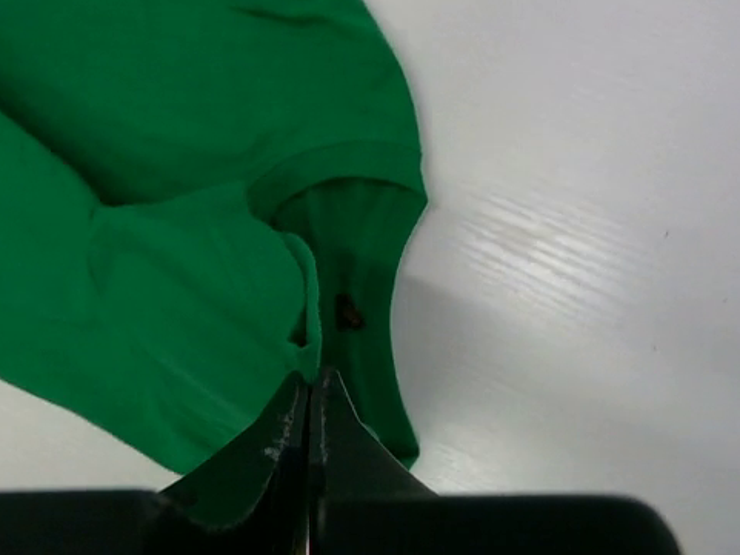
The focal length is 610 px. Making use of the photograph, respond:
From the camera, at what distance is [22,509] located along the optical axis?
32 mm

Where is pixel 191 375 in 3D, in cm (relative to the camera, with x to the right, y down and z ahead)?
(-8.6, 4.8, 28.8)

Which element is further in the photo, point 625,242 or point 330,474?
point 625,242

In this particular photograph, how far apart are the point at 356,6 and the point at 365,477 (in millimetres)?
271

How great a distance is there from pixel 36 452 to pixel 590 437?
0.313 metres

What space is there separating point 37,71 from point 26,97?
0.048 ft

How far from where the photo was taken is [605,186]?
0.993 ft

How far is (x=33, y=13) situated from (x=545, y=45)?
0.259 m

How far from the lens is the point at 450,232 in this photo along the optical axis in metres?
0.312

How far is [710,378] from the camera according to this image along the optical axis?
0.302 meters

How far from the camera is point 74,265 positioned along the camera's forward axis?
298 millimetres

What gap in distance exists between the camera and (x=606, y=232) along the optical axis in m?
0.304

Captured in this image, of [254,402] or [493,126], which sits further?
[493,126]

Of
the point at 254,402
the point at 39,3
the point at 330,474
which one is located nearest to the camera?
the point at 330,474

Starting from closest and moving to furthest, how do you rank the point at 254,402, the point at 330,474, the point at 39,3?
the point at 330,474, the point at 254,402, the point at 39,3

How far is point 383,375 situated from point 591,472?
11.7cm

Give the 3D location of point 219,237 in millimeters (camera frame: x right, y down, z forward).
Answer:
(-70, -18, 282)

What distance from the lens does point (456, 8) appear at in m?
0.307

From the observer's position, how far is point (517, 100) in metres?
0.305

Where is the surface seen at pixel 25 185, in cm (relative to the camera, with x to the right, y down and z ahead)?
(-17.4, -4.7, 29.9)

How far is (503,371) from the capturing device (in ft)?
1.025

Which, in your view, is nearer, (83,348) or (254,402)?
(254,402)

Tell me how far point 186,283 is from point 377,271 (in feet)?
0.302
